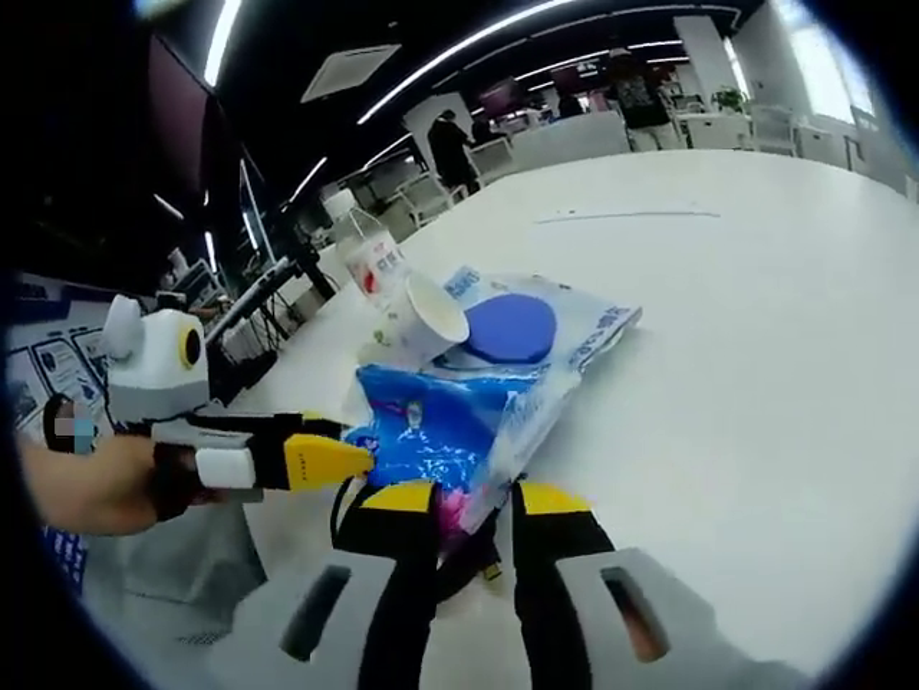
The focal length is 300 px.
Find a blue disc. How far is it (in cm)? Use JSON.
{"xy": [511, 327], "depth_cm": 24.8}
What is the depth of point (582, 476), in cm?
14.3
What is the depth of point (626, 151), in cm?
78.9
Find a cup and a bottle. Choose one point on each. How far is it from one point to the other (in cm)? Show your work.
Cup: at (422, 324), depth ≈ 20.7 cm
Bottle: at (368, 250), depth ≈ 28.2 cm
Difference across the image ≈ 10.9 cm
Depth difference = 28.2 - 20.7 = 7.5 cm
Distance = √(difference across the image² + depth difference²) = √(10.9² + 7.5²) = 13.2 cm
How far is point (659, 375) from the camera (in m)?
0.165
